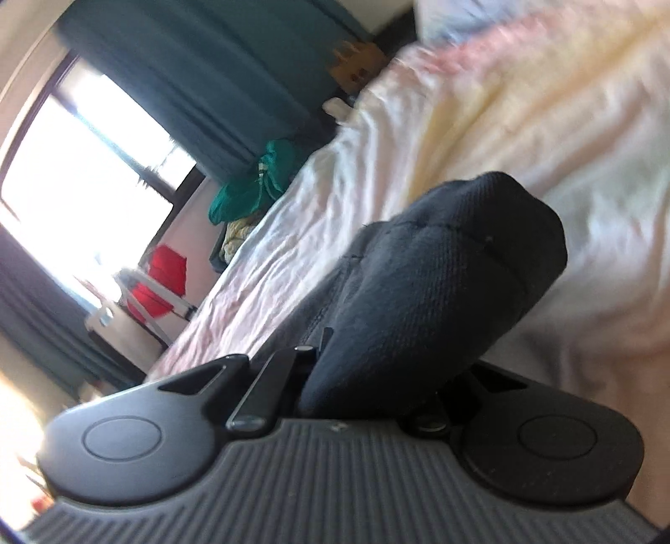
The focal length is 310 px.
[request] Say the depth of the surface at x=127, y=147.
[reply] around 5.2ft
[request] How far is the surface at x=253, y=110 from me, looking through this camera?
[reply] around 5.3ft
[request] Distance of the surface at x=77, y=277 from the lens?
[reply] around 5.4ft
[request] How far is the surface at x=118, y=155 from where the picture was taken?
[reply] around 5.2ft
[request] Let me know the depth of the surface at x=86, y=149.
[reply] around 4.8ft
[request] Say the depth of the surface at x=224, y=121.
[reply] around 5.2ft
